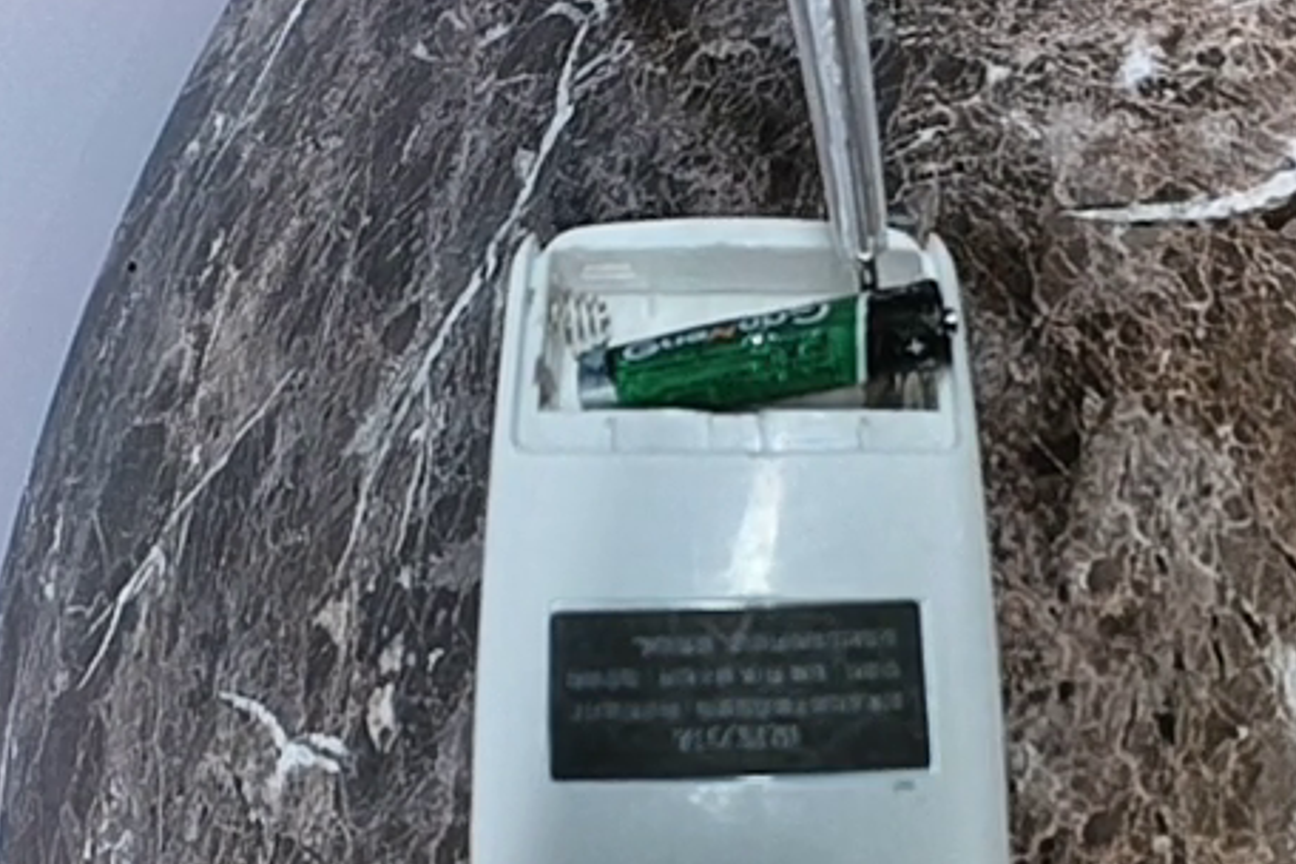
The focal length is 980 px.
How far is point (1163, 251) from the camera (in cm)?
15.7
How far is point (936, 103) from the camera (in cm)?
19.2
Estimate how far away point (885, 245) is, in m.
0.111
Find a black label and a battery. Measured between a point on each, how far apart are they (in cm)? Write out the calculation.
Black label: at (763, 689), depth: about 9.3 cm
Battery: at (845, 342), depth: about 10.6 cm
Gap across the image: about 3.7 cm
Depth gap = 10.6 - 9.3 = 1.3 cm
Distance = sqrt(gap across the image^2 + depth gap^2) = sqrt(3.7^2 + 1.3^2) = 3.9 cm
